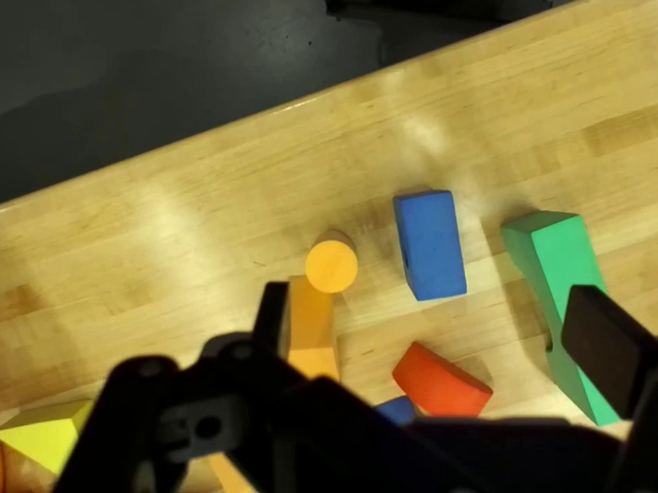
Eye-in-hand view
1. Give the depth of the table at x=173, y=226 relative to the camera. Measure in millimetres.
The depth is 437mm.
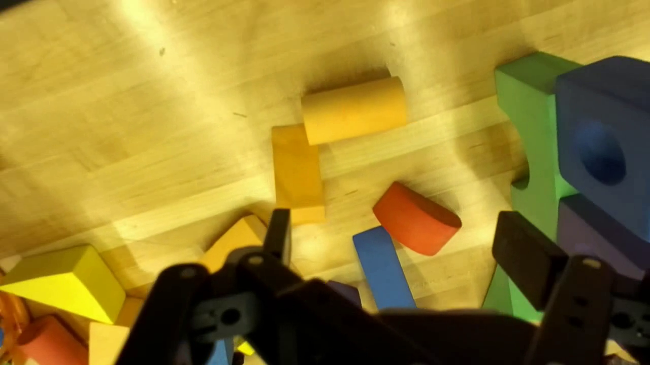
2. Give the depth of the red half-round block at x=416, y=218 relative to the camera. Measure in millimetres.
The depth is 320mm.
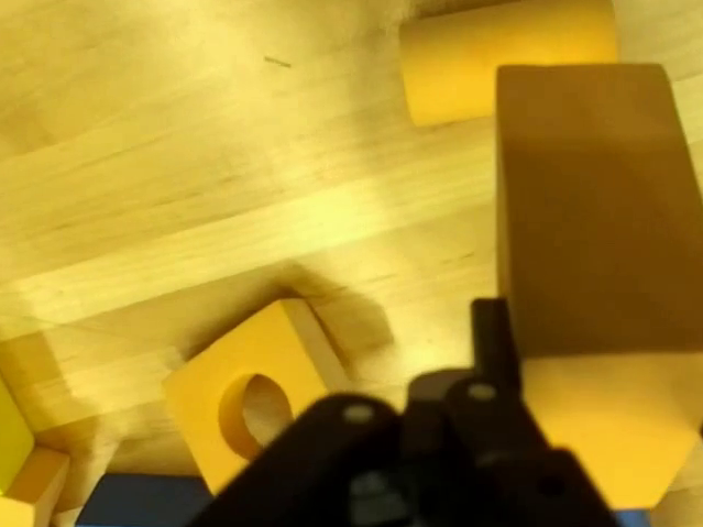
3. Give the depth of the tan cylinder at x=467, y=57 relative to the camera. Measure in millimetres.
The depth is 275mm.
